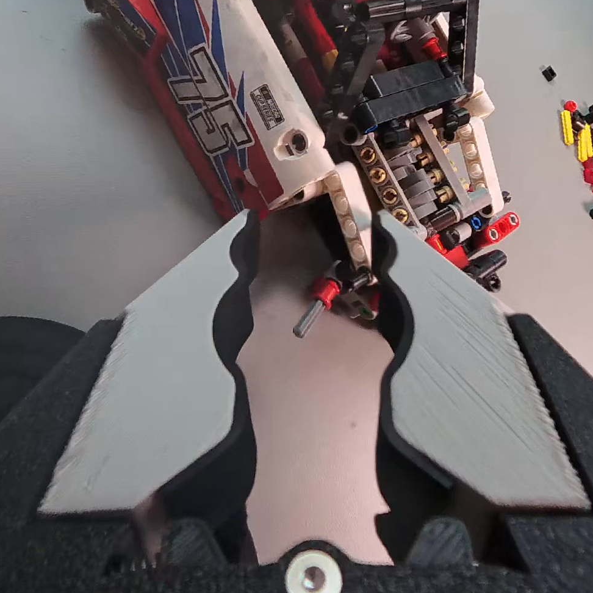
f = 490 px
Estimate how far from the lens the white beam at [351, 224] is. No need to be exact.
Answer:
About 15 centimetres from the camera.
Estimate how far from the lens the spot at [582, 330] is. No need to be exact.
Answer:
About 25 centimetres from the camera.
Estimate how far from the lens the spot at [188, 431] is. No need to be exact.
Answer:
About 7 centimetres from the camera.
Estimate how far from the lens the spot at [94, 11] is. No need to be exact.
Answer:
About 16 centimetres from the camera.
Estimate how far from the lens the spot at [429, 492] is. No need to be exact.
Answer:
About 7 centimetres from the camera.
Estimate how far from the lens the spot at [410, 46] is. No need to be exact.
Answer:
About 16 centimetres from the camera.
